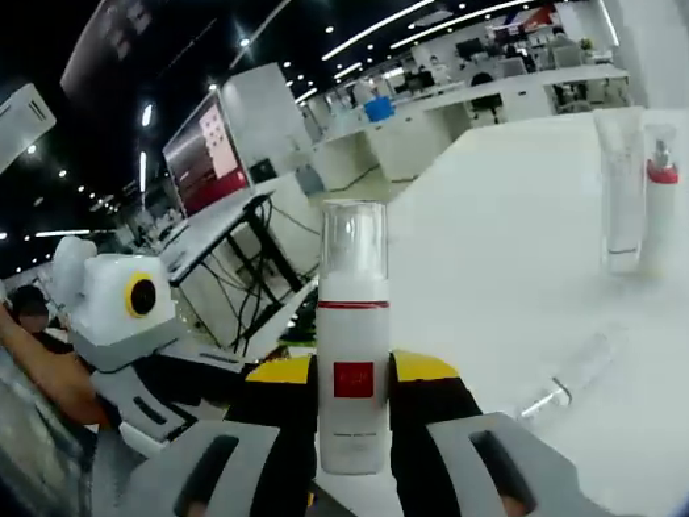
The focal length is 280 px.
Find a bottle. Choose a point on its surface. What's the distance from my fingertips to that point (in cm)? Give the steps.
Where the fingertips would meet: pixel (375, 345), depth ≈ 12.8 cm
Bottle: pixel (354, 345), depth ≈ 9.9 cm
Ahead = object depth - fingertip depth = 9.9 - 12.8 = -2.9 cm
Right of the fingertips ≈ -1.1 cm
Down from the fingertips ≈ -1.2 cm
Straight-line distance = sqrt(ahead^2 + right^2 + down^2) = sqrt((-2.9)^2 + (-1.1)^2 + (-1.2)^2) = 3.3 cm
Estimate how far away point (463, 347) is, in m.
0.256
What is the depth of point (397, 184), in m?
3.082
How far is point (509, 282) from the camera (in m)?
0.300
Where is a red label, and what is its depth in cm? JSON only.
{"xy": [354, 375], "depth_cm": 9.7}
